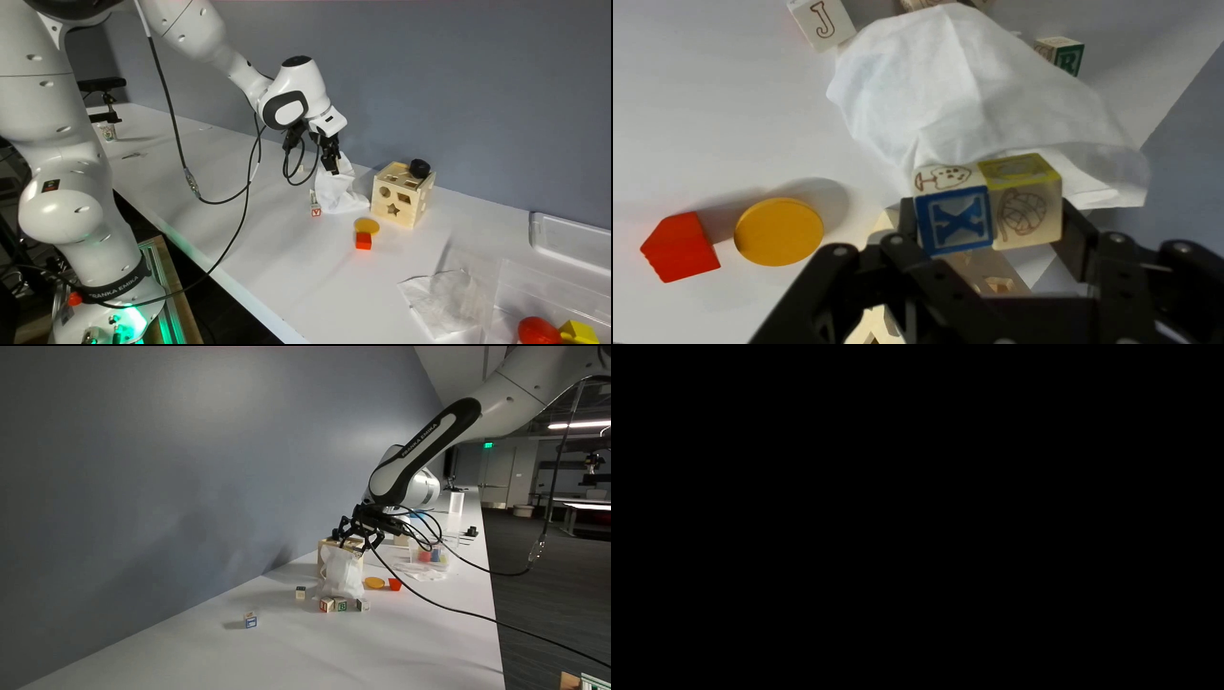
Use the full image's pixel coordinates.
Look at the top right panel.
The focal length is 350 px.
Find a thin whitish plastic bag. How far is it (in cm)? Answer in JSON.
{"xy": [956, 91], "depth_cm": 15.7}
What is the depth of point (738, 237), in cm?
29.0
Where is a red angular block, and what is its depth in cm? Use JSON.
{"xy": [681, 249], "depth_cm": 26.2}
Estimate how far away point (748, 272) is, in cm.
33.9
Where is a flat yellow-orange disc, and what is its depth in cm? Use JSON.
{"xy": [778, 233], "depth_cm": 30.1}
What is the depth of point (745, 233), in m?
0.290
